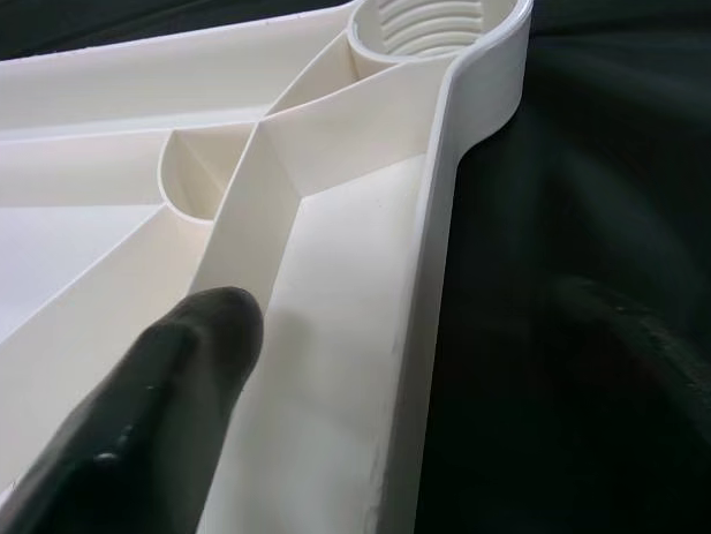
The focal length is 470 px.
From the camera's point of view, which is nearer: the spot at x=568, y=325 or the spot at x=332, y=87?
The spot at x=568, y=325.

Where along the depth axis is the spot at x=494, y=128, counting from the camera, in cm?
14.7 centimeters.

Find the depth of the spot at x=611, y=353. Measure in cm.
7.4 centimeters.

What distance separates the spot at x=369, y=285 from the spot at x=339, y=175, in cm?
4.8 centimeters.

In three-dimensional space, how far apart are the spot at x=611, y=353 and the spot at x=568, y=325, in cm?
1.3 centimeters.

